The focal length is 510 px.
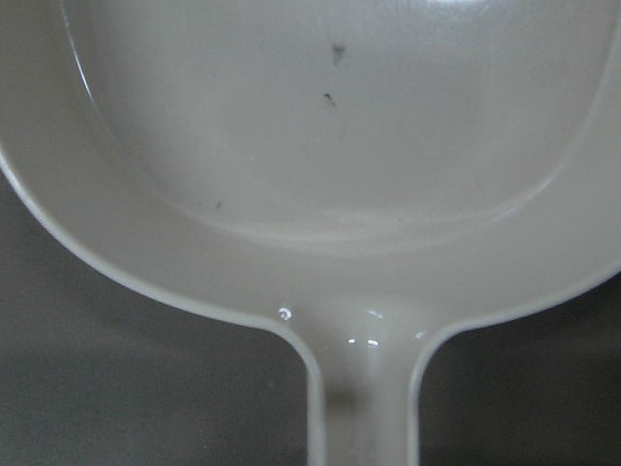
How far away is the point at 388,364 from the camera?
15.1 cm

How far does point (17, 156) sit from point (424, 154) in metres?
0.136

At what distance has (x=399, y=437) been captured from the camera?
0.146 meters

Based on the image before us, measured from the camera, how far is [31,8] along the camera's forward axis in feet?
0.578

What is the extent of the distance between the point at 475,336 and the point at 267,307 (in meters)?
0.103

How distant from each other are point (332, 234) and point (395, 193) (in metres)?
0.028

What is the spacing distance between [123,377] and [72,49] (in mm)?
130

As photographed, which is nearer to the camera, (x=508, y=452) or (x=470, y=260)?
(x=470, y=260)

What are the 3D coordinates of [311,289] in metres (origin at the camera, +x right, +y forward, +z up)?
(0.000, 0.166, -0.018)

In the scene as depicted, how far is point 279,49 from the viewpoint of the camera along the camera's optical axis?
18.7 cm

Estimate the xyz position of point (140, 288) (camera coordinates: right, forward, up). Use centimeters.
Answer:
(-5.0, 15.3, -1.6)

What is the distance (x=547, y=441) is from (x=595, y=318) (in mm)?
60

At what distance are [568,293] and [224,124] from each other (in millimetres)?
131

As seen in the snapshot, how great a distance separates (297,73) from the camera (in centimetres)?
18.8

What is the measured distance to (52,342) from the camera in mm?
213

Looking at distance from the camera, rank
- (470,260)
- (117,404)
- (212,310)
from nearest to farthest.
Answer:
(212,310) → (470,260) → (117,404)

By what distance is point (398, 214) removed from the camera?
190 mm

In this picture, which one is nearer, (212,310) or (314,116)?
(212,310)

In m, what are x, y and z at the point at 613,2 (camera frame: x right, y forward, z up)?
(0.109, 0.182, 0.083)

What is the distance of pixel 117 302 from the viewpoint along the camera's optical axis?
20.9cm

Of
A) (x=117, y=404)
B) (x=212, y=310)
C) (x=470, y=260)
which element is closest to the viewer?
(x=212, y=310)

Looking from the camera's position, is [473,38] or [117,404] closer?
[473,38]

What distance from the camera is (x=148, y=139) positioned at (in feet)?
0.628
